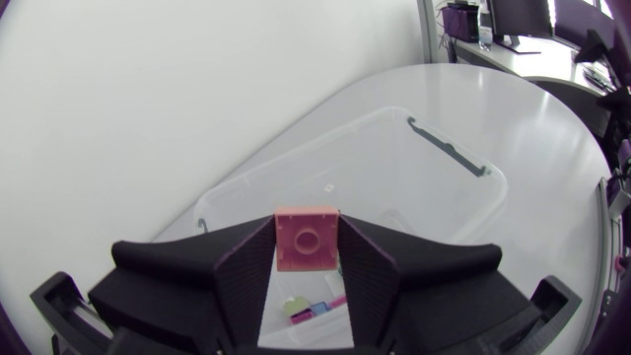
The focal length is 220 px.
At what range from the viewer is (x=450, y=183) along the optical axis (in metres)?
0.316

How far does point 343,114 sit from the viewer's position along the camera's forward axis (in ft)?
2.090

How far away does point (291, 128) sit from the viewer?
0.661 meters

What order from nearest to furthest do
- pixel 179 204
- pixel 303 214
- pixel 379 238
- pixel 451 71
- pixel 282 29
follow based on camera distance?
pixel 379 238 → pixel 303 214 → pixel 179 204 → pixel 282 29 → pixel 451 71

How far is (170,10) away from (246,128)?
372 millimetres

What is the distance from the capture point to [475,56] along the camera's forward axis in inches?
33.99

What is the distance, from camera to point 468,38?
2.894 ft

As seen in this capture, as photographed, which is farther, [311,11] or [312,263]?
[311,11]

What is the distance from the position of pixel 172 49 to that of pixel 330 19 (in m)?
0.520

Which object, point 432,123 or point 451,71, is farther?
point 451,71

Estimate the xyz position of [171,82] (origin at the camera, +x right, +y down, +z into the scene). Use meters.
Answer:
(-0.297, -0.173, 0.406)

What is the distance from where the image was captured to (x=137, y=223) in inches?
16.95

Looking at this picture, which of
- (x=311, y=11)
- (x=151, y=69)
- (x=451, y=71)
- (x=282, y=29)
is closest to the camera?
(x=151, y=69)

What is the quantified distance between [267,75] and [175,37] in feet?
0.886

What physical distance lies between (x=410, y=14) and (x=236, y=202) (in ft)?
4.503

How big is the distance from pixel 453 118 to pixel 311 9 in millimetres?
525

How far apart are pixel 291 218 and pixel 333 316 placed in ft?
0.263

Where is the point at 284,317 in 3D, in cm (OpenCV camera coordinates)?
(-3.2, 22.7, 26.7)

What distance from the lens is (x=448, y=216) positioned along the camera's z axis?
30.7 cm

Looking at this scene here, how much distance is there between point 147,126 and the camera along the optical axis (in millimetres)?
399

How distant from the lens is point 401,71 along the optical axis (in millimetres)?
773

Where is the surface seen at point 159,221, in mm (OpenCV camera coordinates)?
(-382, 157, 475)

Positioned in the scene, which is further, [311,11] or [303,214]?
[311,11]
